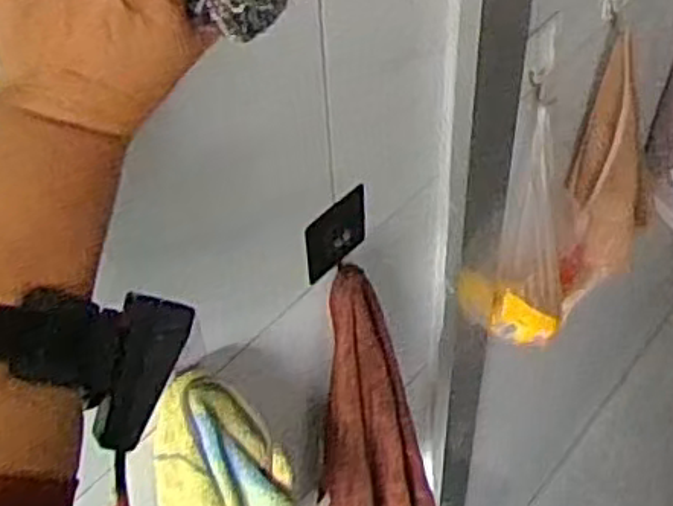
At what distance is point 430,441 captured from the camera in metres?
1.146

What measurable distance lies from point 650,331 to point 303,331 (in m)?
1.950

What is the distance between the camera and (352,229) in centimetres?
71.6

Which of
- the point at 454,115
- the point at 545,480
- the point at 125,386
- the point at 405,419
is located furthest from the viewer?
the point at 545,480

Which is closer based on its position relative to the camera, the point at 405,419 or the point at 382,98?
the point at 382,98

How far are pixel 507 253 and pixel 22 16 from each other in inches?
26.93

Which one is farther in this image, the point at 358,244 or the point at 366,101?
the point at 358,244

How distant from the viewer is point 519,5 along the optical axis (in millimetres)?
673

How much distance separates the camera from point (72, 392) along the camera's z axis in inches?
15.11

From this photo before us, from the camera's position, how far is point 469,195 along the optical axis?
805mm

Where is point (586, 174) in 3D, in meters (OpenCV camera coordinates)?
(0.299, -0.094, 1.031)

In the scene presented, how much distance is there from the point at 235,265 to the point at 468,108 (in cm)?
23.7

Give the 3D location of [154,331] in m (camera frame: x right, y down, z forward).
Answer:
(-0.084, 0.036, 0.416)

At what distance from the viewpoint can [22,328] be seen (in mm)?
367

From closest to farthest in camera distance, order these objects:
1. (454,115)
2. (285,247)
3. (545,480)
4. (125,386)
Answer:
(125,386) < (285,247) < (454,115) < (545,480)

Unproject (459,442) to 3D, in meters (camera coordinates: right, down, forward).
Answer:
(0.173, 0.269, 1.234)

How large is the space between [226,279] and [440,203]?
10.67 inches

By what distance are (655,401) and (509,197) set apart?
1.741m

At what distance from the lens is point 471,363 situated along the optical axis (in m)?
1.083

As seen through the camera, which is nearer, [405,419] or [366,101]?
[366,101]

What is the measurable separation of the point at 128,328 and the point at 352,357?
36.9cm

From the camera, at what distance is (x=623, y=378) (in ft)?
7.527

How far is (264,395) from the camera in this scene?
727 mm
